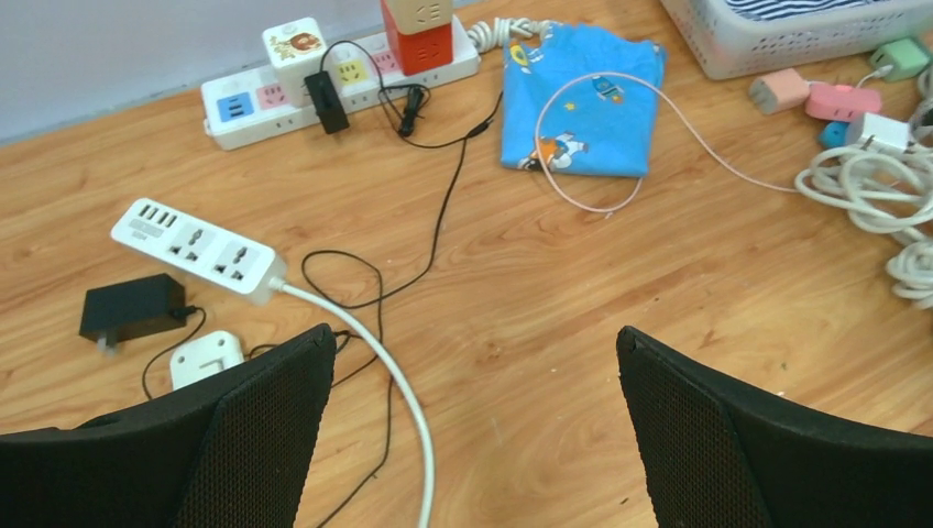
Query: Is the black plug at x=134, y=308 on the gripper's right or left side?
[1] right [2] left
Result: 2
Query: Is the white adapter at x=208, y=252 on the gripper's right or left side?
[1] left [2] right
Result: 1
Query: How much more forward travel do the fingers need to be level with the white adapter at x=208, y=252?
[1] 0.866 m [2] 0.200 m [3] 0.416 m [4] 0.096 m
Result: 2
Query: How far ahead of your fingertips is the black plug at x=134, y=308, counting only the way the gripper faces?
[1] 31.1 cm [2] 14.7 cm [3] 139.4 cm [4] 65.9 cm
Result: 2
